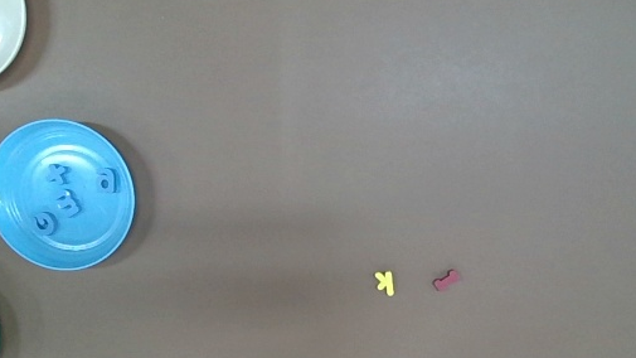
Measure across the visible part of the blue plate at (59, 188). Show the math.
Actual span ~ 19.7 cm
Edges: (60, 120), (60, 269)
Span in pixels = 269 - 120 = 149 px
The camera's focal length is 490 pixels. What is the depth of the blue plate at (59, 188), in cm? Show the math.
Depth = focal length * actual span / span in pixels = 490 * 19.7 / 149 = 64.8 cm
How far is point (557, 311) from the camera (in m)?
0.654
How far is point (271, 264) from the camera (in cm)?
65.9
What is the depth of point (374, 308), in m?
0.662
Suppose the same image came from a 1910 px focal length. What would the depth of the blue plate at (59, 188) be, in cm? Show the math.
Depth = focal length * actual span / span in pixels = 1910 * 19.7 / 149 = 252.5 cm
